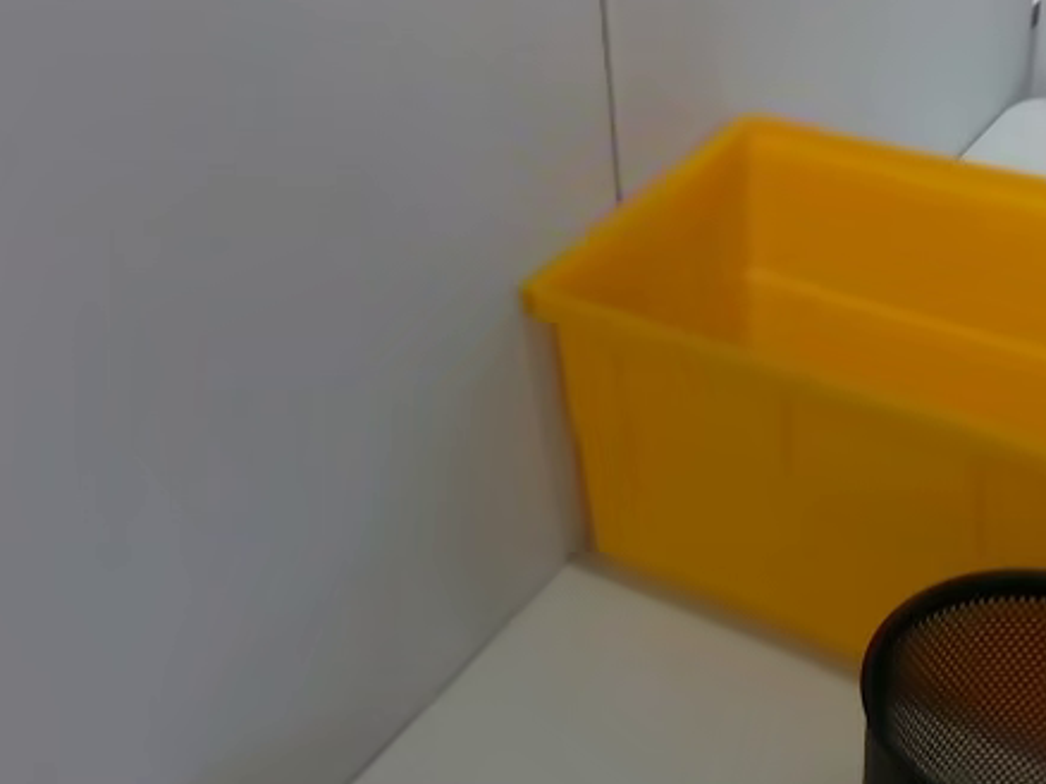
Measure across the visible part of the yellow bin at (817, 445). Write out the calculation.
Actual span ≈ 17.3 cm
Edges: (855, 655), (958, 164)
Span in the image = sqrt((958 - 855)^2 + (655 - 164)^2) = 502 px
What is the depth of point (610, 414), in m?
0.485
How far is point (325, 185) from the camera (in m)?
0.375
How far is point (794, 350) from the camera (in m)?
0.578
